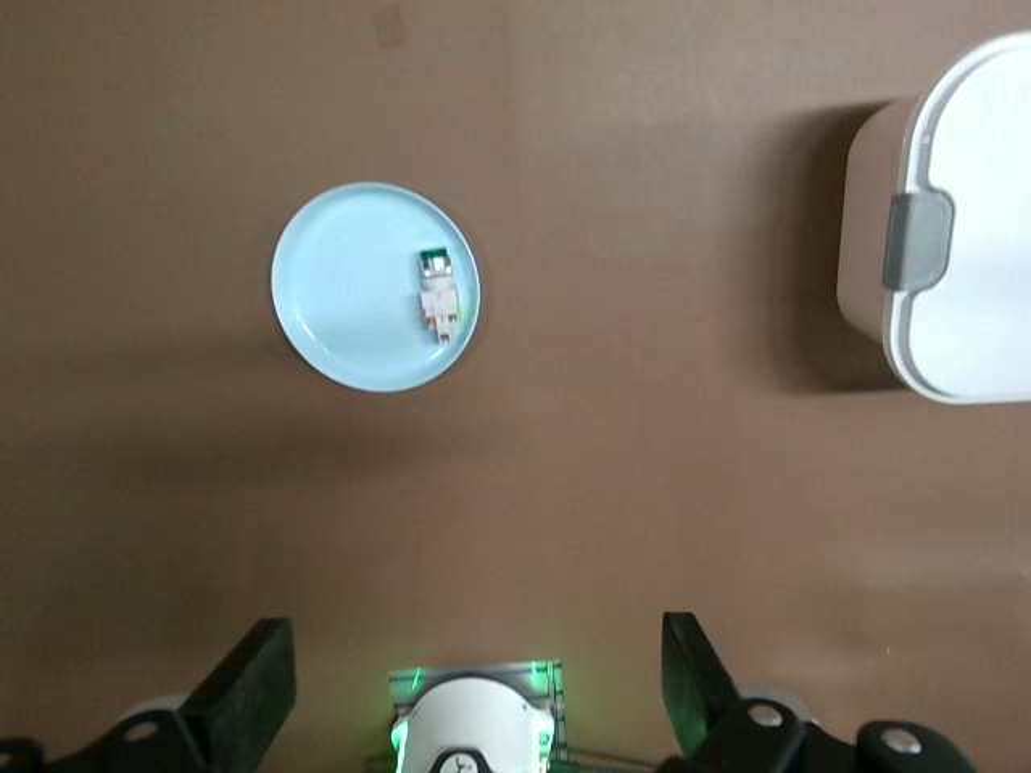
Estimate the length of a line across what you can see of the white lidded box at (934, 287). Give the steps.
Physical size ≈ 20.8 cm
Opposite edges: (934, 86), (934, 398)
Size in the image = 398 − 86 = 312 px
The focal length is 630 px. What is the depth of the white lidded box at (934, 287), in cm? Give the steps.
Distance = focal length × physical size ÷ size in the image = 630 × 20.8 ÷ 312 = 42.0 cm
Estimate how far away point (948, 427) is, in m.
0.61
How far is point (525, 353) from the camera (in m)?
0.59
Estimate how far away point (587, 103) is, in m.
0.52
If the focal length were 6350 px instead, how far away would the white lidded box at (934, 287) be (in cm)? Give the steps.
Distance = focal length × physical size ÷ size in the image = 6350 × 20.8 ÷ 312 = 423.3 cm
